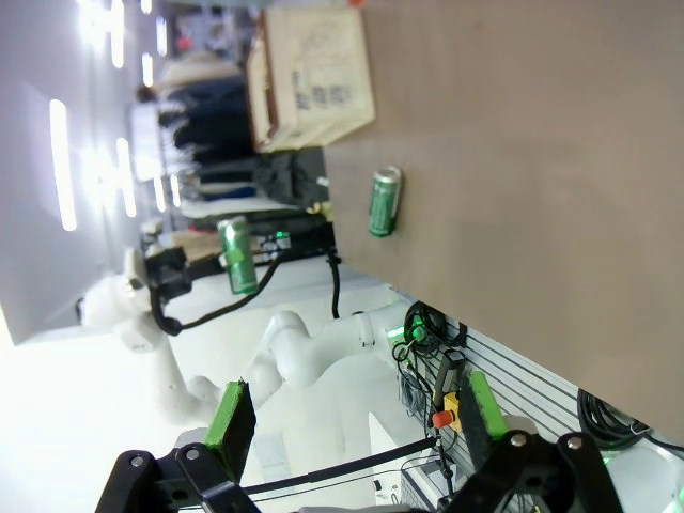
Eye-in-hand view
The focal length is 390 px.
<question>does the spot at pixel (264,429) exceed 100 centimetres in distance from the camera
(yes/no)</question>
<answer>Yes</answer>
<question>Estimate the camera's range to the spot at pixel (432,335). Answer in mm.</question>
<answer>883 millimetres</answer>
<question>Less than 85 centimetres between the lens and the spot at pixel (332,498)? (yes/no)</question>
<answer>No</answer>
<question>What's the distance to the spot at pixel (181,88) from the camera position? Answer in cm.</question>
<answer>146.6 centimetres</answer>
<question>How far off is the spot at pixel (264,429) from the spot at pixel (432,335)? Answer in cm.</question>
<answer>136.3 centimetres</answer>
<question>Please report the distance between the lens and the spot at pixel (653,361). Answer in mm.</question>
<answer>260 millimetres</answer>
